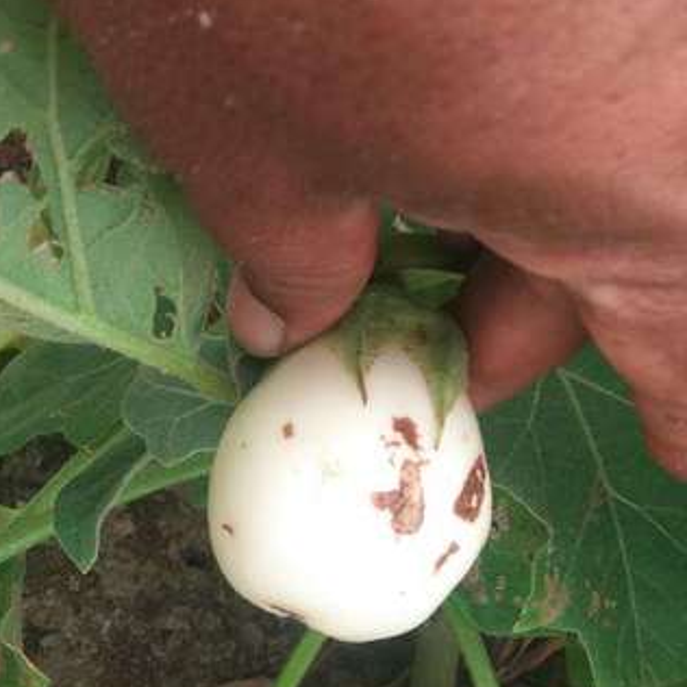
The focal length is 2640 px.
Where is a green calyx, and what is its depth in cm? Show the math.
Pixel: (407, 338)
Endpoints: (353, 309), (466, 383)
Size in the image = √((466 − 353)² + (383 − 309)²) = 135 px
Real size ≈ 2.5 cm
Depth = focal length × real size ÷ size in the image = 2640 × 2.5 ÷ 135 = 48.9 cm
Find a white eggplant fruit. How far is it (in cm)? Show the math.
Pixel: (353, 479)
Endpoints: (305, 622), (409, 305)
Size in the image = √((409 − 305)² + (622 − 305)²) = 334 px
Real size ≈ 6.0 cm
Depth = focal length × real size ÷ size in the image = 2640 × 6.0 ÷ 334 = 47.4 cm
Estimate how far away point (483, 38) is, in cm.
39.8
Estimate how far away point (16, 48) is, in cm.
46.0
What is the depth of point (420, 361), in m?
0.480
